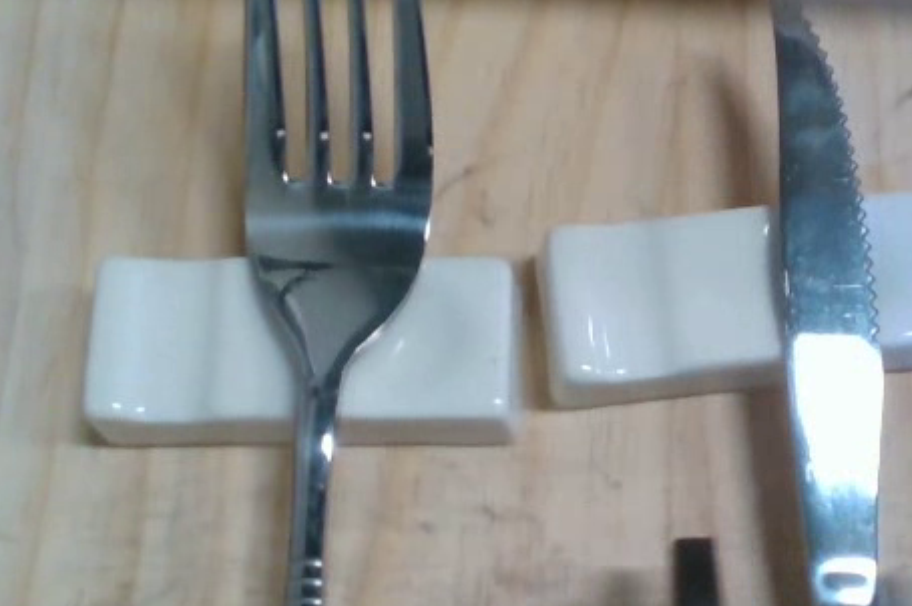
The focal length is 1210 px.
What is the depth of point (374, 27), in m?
0.25
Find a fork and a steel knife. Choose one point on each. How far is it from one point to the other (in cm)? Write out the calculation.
Fork: pixel (332, 223), depth ≈ 21.9 cm
Steel knife: pixel (822, 326), depth ≈ 22.6 cm
Gap across the image ≈ 9.1 cm
Depth gap = 22.6 − 21.9 = 0.7 cm
Distance = √(gap across the image² + depth gap²) = √(9.1² + 0.7²) = 9.1 cm
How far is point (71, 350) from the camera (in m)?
0.23
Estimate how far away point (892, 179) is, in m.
0.25
